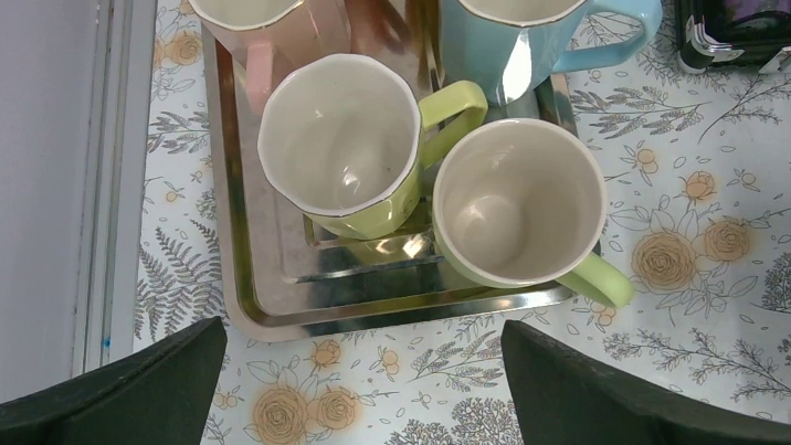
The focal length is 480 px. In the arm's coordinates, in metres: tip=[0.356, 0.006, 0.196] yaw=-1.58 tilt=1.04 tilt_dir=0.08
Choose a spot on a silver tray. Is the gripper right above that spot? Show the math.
Silver tray: pixel (315, 284)
Spot straight below the gripper: (404, 339)
Error right in the picture ≈ -0.063 m
Error up in the picture ≈ 0.038 m
Picture right, in the arm's axes = (cos(yaw), sin(yaw)) = (cos(-1.58), sin(-1.58)) = (-0.009, -1.000)
Picture up, in the arm's axes = (-sin(yaw), cos(yaw)) = (1.000, -0.009)
Move = error right · picture right + error up · picture up = -0.063 · (-0.009, -1.000) + 0.038 · (1.000, -0.009) = (0.039, 0.063) m
Target = tip + move = (0.356, 0.006) + (0.039, 0.063) = (0.395, 0.069) m
Length of the move = √(0.039² + 0.063²) = 0.074 m
Lined up (within 0.02 m)? 0.074 ≥ 0.02, so no
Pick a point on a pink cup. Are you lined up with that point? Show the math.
Pink cup: pixel (276, 33)
Spot straight below the gripper: (404, 339)
Error right in the picture ≈ -0.058 m
Error up in the picture ≈ 0.160 m
Picture right, in the arm's axes = (cos(yaw), sin(yaw)) = (cos(-1.58), sin(-1.58)) = (-0.009, -1.000)
Picture up, in the arm's axes = (-sin(yaw), cos(yaw)) = (1.000, -0.009)
Move = error right · picture right + error up · picture up = -0.058 · (-0.009, -1.000) + 0.160 · (1.000, -0.009) = (0.161, 0.057) m
Target = tip + move = (0.356, 0.006) + (0.161, 0.057) = (0.517, 0.063) m
Length of the move = √(0.161² + 0.057²) = 0.171 m
Lined up (within 0.02 m)? 0.171 ≥ 0.02, so no
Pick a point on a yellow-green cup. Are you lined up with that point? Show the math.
Yellow-green cup: pixel (344, 149)
Spot straight below the gripper: (404, 339)
Error right in the picture ≈ -0.037 m
Error up in the picture ≈ 0.126 m
Picture right, in the arm's axes = (cos(yaw), sin(yaw)) = (cos(-1.58), sin(-1.58)) = (-0.009, -1.000)
Picture up, in the arm's axes = (-sin(yaw), cos(yaw)) = (1.000, -0.009)
Move = error right · picture right + error up · picture up = -0.037 · (-0.009, -1.000) + 0.126 · (1.000, -0.009) = (0.126, 0.036) m
Target = tip + move = (0.356, 0.006) + (0.126, 0.036) = (0.482, 0.042) m
Length of the move = √(0.126² + 0.036²) = 0.131 m
Lined up (within 0.02 m)? 0.131 ≥ 0.02, so no
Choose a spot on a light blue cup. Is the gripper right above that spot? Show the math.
Light blue cup: pixel (504, 35)
Spot straight below the gripper: (404, 339)
Error right in the picture ≈ 0.060 m
Error up in the picture ≈ 0.149 m
Picture right, in the arm's axes = (cos(yaw), sin(yaw)) = (cos(-1.58), sin(-1.58)) = (-0.009, -1.000)
Picture up, in the arm's axes = (-sin(yaw), cos(yaw)) = (1.000, -0.009)
Move = error right · picture right + error up · picture up = 0.060 · (-0.009, -1.000) + 0.149 · (1.000, -0.009) = (0.148, -0.061) m
Target = tip + move = (0.356, 0.006) + (0.148, -0.061) = (0.504, -0.055) m
Length of the move = √(0.148² + (-0.061)²) = 0.160 m
Lined up (within 0.02 m)? 0.160 ≥ 0.02, so no
